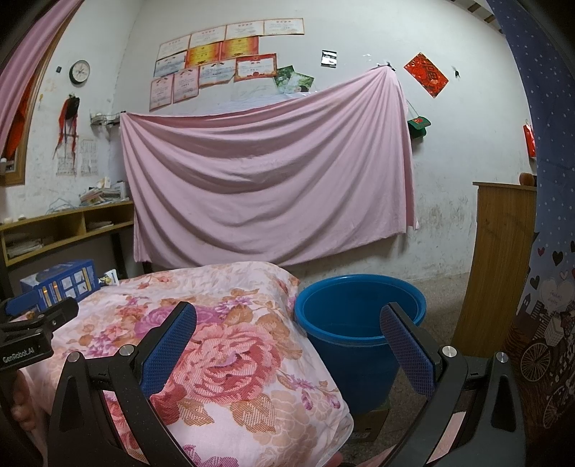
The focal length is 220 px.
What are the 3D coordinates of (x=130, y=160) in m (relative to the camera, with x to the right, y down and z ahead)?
(-0.991, -0.510, 1.103)

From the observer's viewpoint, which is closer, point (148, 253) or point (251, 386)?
point (251, 386)

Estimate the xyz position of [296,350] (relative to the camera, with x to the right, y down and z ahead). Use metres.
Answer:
(0.014, 0.144, 0.261)

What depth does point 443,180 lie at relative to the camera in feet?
3.951

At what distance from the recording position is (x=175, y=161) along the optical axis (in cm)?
115.9

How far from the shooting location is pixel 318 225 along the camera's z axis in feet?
3.956

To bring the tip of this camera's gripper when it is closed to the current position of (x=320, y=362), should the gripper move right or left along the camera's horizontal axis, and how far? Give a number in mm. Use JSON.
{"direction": "right", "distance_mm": 47}

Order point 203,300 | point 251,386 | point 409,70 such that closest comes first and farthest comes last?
point 251,386 < point 203,300 < point 409,70

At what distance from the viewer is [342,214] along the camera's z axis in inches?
47.53

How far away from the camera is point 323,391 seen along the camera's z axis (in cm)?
19.9

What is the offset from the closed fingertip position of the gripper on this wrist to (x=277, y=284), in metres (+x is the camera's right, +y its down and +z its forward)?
(-0.018, 0.060, 0.338)

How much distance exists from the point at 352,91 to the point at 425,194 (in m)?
0.811

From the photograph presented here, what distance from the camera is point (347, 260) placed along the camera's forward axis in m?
1.340

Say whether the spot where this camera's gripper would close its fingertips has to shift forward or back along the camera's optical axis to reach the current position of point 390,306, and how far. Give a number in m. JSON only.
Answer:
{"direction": "back", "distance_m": 0.034}

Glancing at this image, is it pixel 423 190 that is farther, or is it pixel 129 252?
pixel 129 252

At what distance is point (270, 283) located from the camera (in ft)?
1.419

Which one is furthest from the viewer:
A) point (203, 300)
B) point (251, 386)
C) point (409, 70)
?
point (409, 70)

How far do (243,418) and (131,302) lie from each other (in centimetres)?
31.7

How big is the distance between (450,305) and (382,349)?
1.136 meters

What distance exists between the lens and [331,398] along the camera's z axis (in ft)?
0.624

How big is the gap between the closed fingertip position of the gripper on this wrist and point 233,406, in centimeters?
10.8

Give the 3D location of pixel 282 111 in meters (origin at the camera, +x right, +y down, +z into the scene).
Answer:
(-0.014, -0.732, 1.120)

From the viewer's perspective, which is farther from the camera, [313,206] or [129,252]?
[129,252]

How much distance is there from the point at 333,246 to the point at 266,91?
1022 mm

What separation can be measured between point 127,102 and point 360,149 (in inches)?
67.80

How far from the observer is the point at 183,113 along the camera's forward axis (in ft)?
3.801

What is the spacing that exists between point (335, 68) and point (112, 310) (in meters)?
1.590
